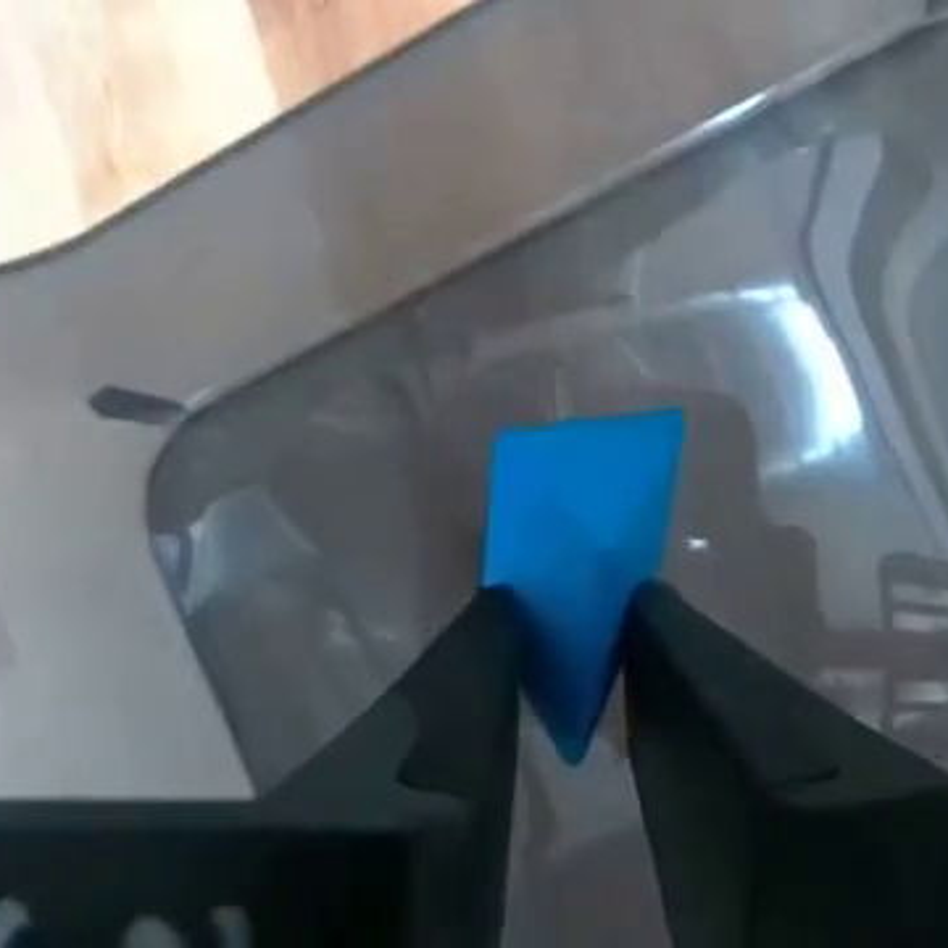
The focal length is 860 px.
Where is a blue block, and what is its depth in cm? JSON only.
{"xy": [583, 538], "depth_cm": 10.0}
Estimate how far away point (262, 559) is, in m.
0.153
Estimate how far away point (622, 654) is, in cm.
9.6
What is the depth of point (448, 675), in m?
0.078
